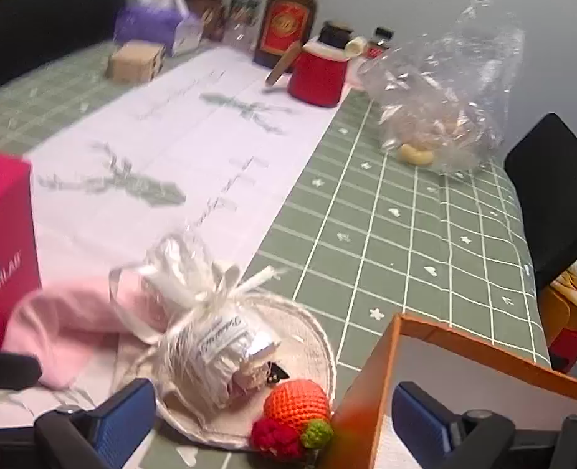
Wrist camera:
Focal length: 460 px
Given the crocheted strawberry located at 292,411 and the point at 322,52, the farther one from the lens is the point at 322,52.
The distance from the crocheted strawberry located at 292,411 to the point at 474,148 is 49.8cm.
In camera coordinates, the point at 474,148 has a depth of 61.9cm.
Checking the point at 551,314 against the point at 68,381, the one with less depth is the point at 68,381.
